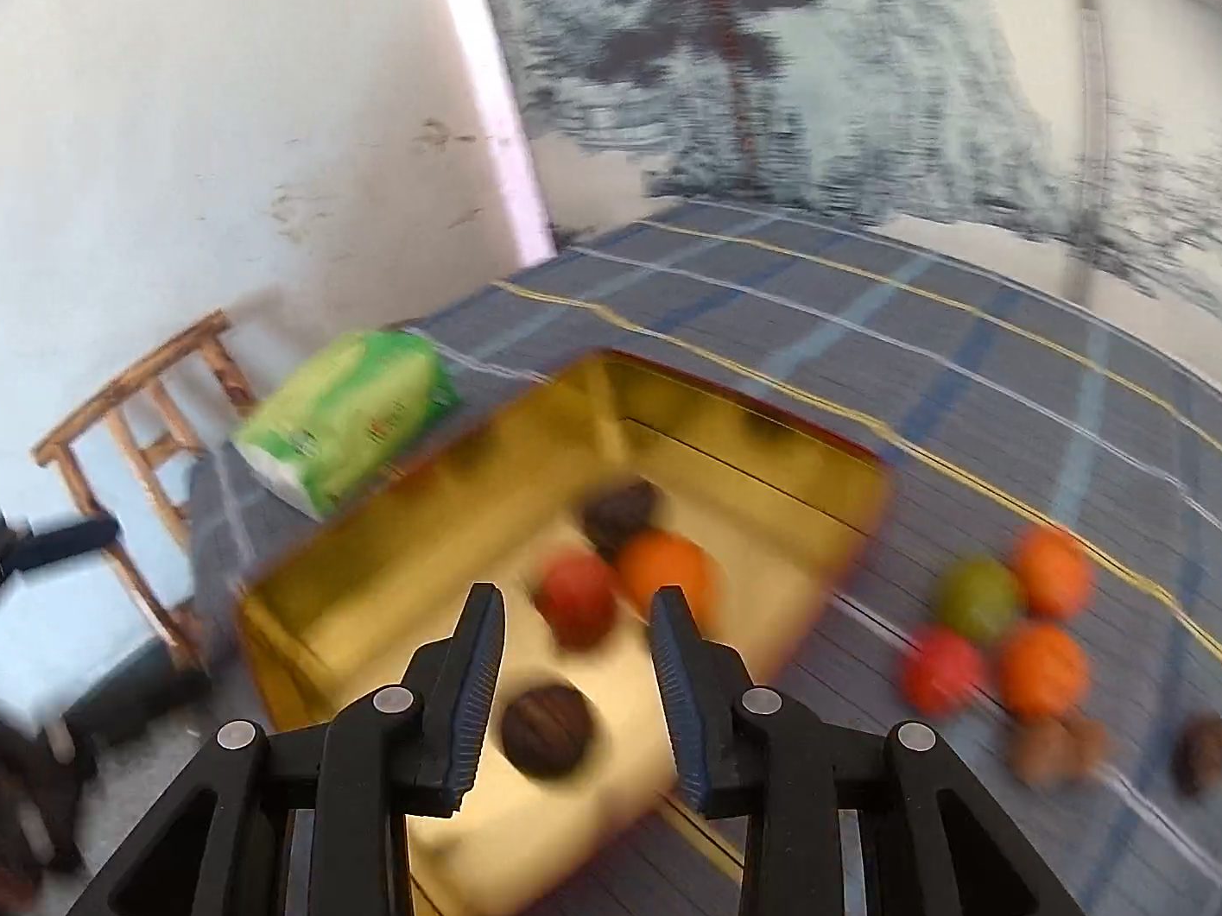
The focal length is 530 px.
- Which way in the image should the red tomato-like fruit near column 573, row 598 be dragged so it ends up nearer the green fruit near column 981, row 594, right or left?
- right
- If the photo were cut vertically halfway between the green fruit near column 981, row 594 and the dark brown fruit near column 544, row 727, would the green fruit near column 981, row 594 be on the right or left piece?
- right
